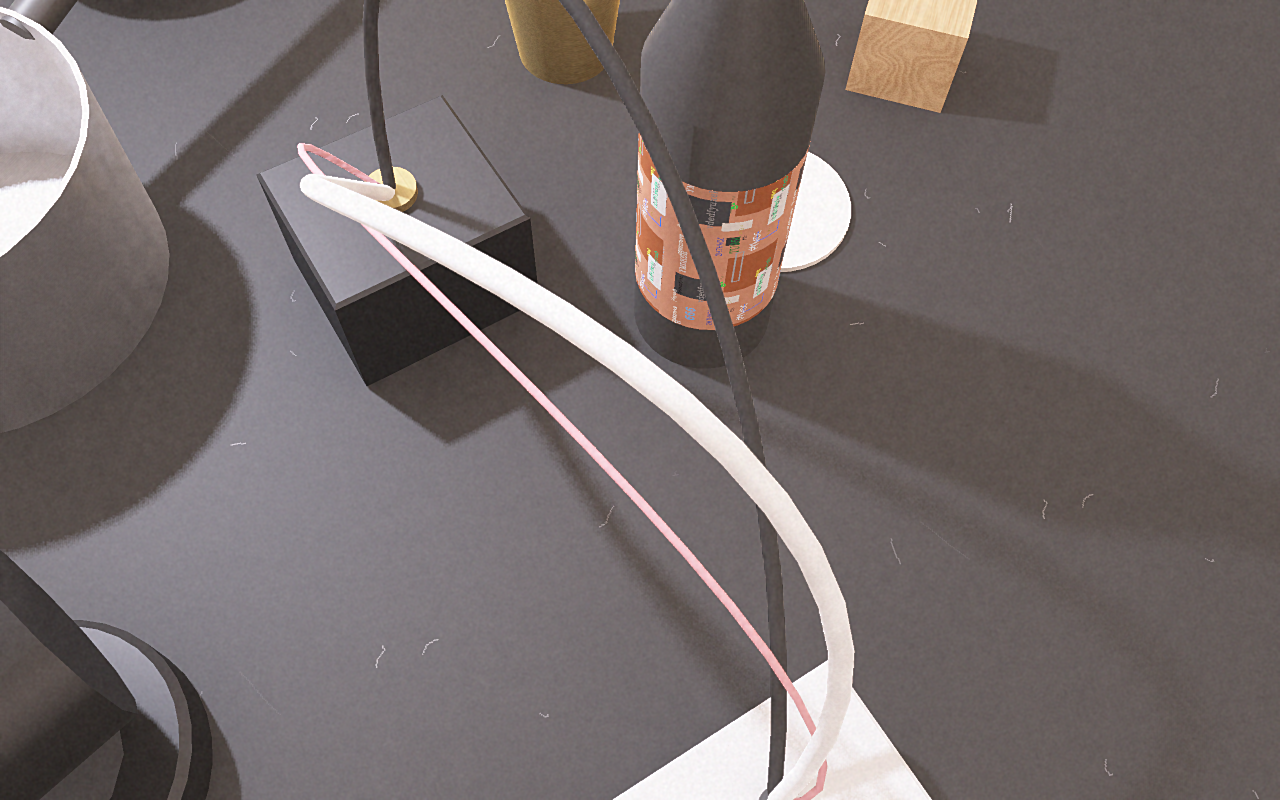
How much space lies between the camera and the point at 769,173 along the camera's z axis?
0.456 metres

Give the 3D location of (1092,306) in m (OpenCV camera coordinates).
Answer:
(0.257, -0.053, 0.617)

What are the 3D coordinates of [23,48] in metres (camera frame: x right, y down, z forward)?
(-0.324, -0.185, 0.571)

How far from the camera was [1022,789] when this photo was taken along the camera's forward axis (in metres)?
0.492

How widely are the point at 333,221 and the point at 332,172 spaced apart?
0.031 meters

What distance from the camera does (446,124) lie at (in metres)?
0.569

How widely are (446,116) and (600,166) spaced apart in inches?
4.60

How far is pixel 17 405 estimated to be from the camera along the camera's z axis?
0.553 m

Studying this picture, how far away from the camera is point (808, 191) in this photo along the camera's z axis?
0.648 meters

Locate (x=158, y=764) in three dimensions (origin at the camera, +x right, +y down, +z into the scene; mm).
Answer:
(-202, 153, 457)

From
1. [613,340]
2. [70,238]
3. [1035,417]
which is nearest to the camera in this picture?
[613,340]

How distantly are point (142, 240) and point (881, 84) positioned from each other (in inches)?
17.41

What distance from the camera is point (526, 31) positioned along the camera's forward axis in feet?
2.146

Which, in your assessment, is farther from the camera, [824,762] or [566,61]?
[566,61]

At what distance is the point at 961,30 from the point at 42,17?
0.499 meters

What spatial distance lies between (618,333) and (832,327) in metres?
0.120

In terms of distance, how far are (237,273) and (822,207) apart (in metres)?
0.339

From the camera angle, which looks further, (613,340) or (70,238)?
(70,238)

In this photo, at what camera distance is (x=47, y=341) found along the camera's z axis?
1.751 ft

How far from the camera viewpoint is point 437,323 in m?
0.572

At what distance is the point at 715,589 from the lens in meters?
0.377

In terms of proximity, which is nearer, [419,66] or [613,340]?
[613,340]

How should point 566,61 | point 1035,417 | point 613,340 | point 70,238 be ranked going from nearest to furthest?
point 613,340, point 70,238, point 1035,417, point 566,61
